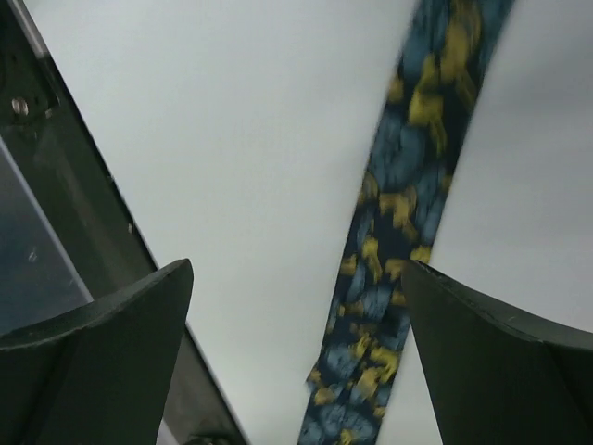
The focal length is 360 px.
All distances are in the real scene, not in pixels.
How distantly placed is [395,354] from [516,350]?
0.26 m

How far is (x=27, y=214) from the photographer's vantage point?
0.44 metres

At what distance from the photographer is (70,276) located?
0.46 meters

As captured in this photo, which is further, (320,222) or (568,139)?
(320,222)

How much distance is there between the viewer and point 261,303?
0.36 meters

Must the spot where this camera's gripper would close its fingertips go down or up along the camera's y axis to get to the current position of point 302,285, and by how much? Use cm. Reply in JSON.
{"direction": "down", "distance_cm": 4.6}

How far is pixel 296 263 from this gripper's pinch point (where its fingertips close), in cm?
17.3

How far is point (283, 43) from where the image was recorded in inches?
9.93

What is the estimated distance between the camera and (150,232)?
1.243ft

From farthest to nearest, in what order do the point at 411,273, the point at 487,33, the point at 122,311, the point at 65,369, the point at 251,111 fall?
1. the point at 251,111
2. the point at 487,33
3. the point at 411,273
4. the point at 122,311
5. the point at 65,369

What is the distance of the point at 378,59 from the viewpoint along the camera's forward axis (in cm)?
23.3

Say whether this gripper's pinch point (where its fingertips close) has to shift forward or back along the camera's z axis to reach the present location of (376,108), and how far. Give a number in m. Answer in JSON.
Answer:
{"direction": "forward", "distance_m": 0.095}

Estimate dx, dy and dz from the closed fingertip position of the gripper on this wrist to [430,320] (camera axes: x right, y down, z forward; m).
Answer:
(0.046, 0.018, -0.030)

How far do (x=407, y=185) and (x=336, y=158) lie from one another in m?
0.06

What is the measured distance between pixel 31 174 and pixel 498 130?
463 millimetres

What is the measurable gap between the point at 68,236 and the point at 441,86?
0.43 m

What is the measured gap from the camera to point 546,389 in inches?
2.43

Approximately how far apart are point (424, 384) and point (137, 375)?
0.28m

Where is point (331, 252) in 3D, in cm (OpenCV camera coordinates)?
(2.8, 3.0, 29.9)

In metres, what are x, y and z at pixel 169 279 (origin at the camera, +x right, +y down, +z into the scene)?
(-0.043, 0.022, 0.121)

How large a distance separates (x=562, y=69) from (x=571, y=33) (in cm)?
1.7

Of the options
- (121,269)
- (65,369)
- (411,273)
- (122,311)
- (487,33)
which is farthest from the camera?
(121,269)

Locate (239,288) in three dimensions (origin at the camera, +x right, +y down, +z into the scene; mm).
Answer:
(-58, 73, 362)

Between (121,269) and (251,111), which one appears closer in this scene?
(251,111)

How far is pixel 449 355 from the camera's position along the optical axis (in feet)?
0.34

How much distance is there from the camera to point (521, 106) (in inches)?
8.28

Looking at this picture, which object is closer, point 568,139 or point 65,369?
point 65,369
